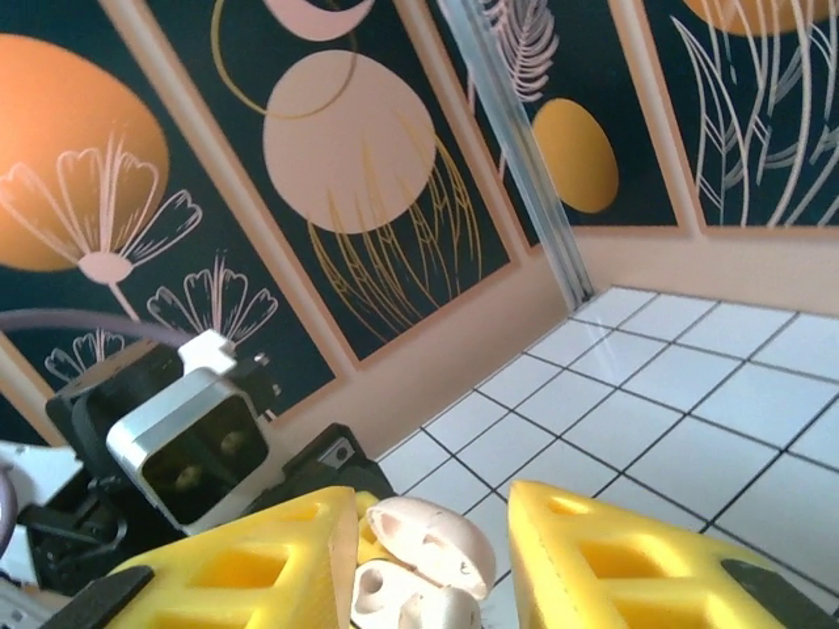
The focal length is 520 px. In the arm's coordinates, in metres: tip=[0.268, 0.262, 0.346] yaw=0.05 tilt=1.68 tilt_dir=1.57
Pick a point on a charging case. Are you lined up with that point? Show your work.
Charging case: at (447, 553)
Where the gripper would land if lowered vertically: below the picture
Gap right in the picture ≈ -0.016 m
Gap up in the picture ≈ 0.040 m
Picture right, in the arm's axes = (cos(yaw), sin(yaw)) = (cos(0.05), sin(0.05)) = (0.999, 0.050)
Picture up, in the arm's axes = (-sin(yaw), cos(yaw)) = (-0.050, 0.999)
Move = gap right × picture right + gap up × picture up = -0.016 × (0.999, 0.050) + 0.040 × (-0.050, 0.999) = (-0.018, 0.039) m
Goal = tip + move = (0.268, 0.262) + (-0.018, 0.039) = (0.250, 0.301) m
Distance to move = √((-0.018)² + 0.039²) = 0.043 m
Lined up (within 0.02 m)? 0.043 ≥ 0.02, so no
